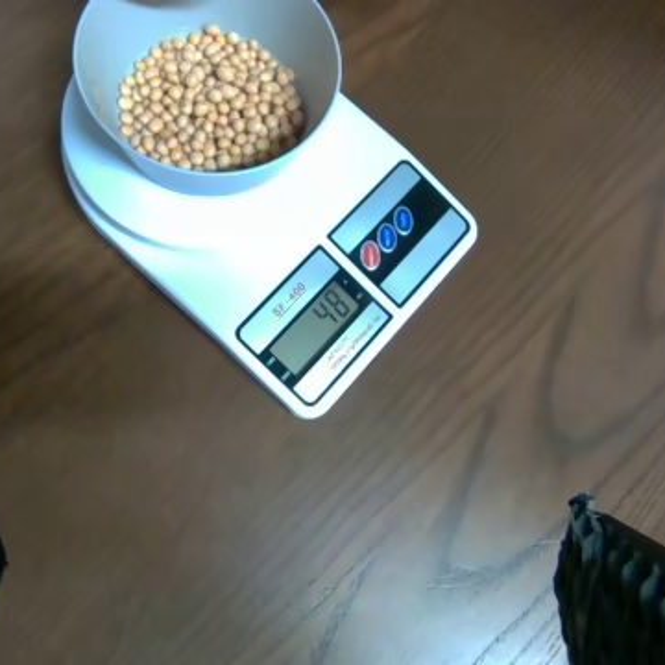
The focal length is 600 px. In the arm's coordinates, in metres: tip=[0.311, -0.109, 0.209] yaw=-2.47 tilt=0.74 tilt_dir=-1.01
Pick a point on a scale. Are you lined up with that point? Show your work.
Scale: at (224, 278)
Where the gripper would land if lowered vertically: (235, 517)
Offset right in the image ≈ -0.010 m
Offset up in the image ≈ 0.118 m
Image right, in the arm's axes = (cos(yaw), sin(yaw)) = (cos(-2.47), sin(-2.47)) = (-0.783, -0.622)
Image up, in the arm's axes = (-sin(yaw), cos(yaw)) = (0.622, -0.783)
Move = offset right × image right + offset up × image up = -0.010 × (-0.783, -0.622) + 0.118 × (0.622, -0.783) = (0.081, -0.086) m
New position = tip + move = (0.311, -0.109) + (0.081, -0.086) = (0.392, -0.195) m
Distance to move = √(0.081² + (-0.086)²) = 0.118 m
Lined up (within 0.02 m)? 0.118 ≥ 0.02, so no
